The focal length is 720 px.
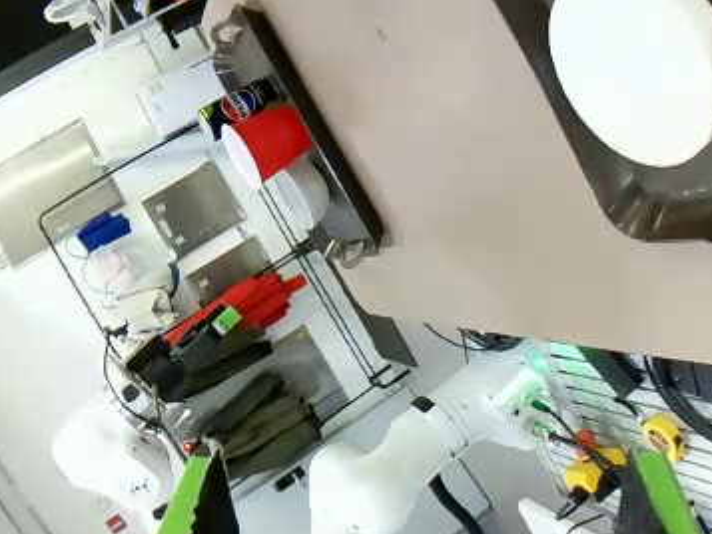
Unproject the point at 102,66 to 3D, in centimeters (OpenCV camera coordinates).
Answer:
(-137.6, -107.2, 364.9)

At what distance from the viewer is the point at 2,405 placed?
3626 mm

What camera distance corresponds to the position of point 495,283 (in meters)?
0.77

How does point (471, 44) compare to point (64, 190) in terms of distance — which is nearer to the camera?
point (471, 44)

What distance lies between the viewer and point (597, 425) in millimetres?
1049

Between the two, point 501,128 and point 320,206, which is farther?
point 320,206

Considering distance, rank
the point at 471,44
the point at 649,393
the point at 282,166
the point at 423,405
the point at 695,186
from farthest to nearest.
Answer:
the point at 423,405
the point at 282,166
the point at 649,393
the point at 471,44
the point at 695,186

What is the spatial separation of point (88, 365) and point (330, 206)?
3102 mm

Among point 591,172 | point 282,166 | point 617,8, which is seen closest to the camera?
point 617,8

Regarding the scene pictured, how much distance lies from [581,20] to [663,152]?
0.08 meters

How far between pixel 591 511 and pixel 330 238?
66.5cm

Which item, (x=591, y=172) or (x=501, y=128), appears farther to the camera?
(x=501, y=128)

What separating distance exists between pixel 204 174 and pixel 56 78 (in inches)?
38.50

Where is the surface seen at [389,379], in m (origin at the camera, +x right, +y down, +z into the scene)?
(0.195, 0.661, 4.210)

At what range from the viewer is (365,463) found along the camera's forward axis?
3.478 ft

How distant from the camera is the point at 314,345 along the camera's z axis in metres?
4.09

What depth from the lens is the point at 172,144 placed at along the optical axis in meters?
3.77

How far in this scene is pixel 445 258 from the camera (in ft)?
2.80

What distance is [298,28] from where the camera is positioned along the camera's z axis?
848mm

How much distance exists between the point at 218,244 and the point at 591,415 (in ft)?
10.07

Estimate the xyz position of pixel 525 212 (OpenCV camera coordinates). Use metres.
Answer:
(0.152, -0.049, 0.636)

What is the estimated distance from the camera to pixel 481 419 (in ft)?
3.64

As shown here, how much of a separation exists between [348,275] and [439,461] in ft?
1.15
